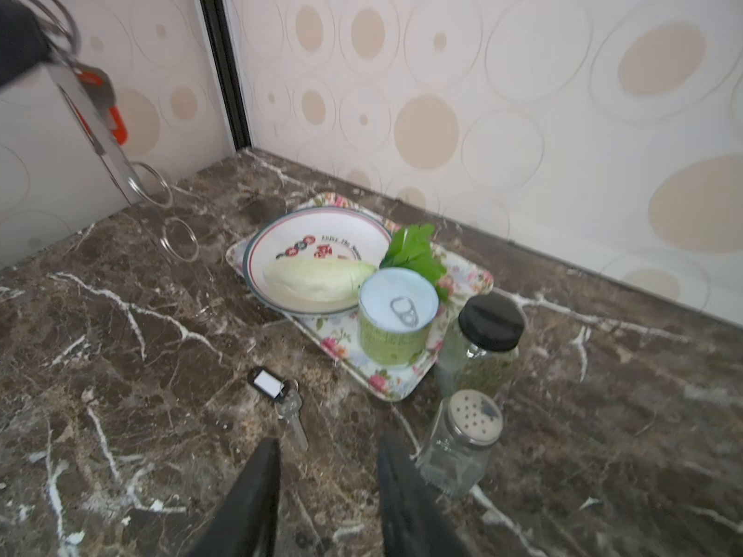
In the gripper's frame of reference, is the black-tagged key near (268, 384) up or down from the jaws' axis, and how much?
Move 5.6 inches down.
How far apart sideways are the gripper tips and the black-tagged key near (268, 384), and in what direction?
For the black-tagged key near (268, 384): 2.2 inches left.
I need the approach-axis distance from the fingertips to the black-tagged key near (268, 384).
Close to 6.8 inches.
